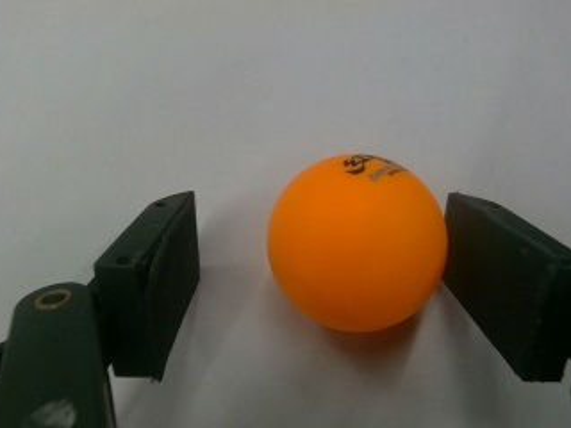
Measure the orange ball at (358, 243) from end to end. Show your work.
True size ≈ 3.7 cm
Opposite edges: (268, 243), (446, 243)
Size in the image = 446 - 268 = 178 px
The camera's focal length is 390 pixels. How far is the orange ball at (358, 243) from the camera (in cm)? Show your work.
Distance from the camera = focal length · true size / size in the image = 390 · 3.7 / 178 = 8.1 cm
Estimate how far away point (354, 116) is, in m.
0.13
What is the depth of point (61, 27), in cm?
15.0
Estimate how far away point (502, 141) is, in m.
0.13
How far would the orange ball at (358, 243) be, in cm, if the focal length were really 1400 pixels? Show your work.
Distance from the camera = focal length · true size / size in the image = 1400 · 3.7 / 178 = 29.1 cm
